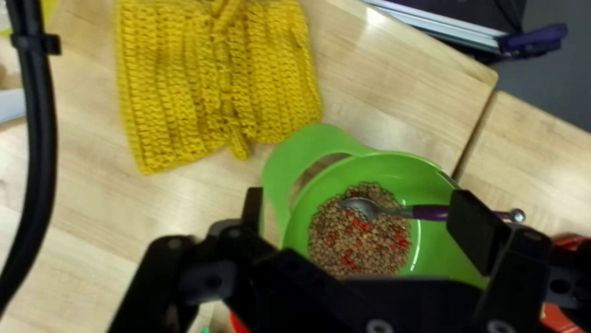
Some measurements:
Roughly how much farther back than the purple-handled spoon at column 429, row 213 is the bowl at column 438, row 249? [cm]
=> approx. 4.6 cm
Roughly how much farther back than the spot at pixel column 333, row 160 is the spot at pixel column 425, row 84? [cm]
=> approx. 6.2 cm
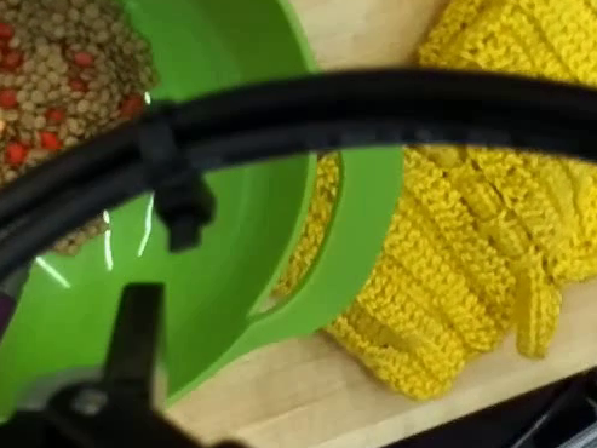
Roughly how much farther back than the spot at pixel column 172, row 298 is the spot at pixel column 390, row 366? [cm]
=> approx. 9.0 cm
